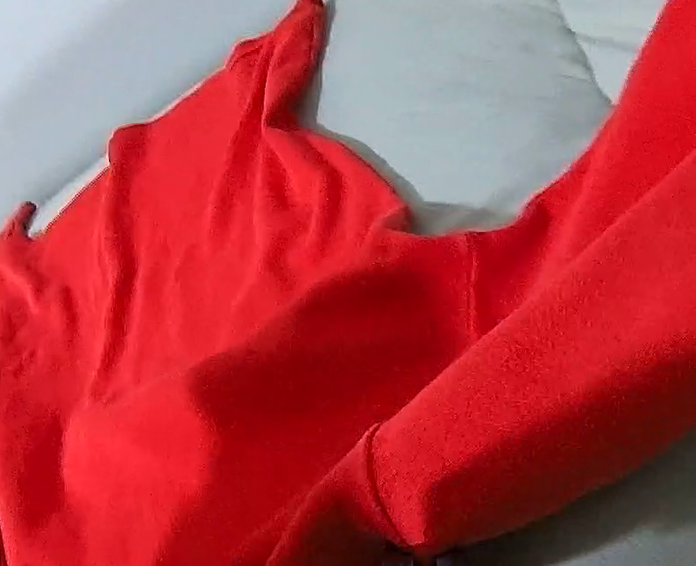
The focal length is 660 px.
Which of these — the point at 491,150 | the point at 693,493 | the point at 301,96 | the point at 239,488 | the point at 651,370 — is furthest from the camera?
the point at 301,96

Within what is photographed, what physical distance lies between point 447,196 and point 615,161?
0.327ft

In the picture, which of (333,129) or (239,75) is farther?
(239,75)

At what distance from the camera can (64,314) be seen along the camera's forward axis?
43.4 centimetres

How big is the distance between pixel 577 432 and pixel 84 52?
56.6 cm

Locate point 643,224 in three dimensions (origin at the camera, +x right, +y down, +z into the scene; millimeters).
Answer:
(74, -17, 155)

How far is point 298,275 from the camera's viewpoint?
30.3 cm

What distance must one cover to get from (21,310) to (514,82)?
0.39 metres

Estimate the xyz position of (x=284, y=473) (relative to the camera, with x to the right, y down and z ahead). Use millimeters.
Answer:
(-23, 66, 223)

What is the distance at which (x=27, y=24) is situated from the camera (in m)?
0.55

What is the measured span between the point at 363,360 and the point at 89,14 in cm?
47.3

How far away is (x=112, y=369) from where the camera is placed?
362 mm

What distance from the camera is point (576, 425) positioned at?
0.14 m

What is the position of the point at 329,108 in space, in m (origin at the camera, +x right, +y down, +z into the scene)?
(-0.012, -0.102, 0.378)

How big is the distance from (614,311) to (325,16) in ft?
1.22

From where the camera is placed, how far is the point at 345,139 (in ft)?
1.16

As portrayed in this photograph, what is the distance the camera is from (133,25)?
20.96 inches

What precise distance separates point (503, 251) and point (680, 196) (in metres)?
0.09

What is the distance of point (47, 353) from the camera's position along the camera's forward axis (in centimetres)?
41.1

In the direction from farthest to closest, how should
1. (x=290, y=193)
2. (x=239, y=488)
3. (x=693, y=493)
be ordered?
(x=290, y=193) → (x=239, y=488) → (x=693, y=493)

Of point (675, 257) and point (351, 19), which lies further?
point (351, 19)

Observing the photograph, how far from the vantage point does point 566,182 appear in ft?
0.77
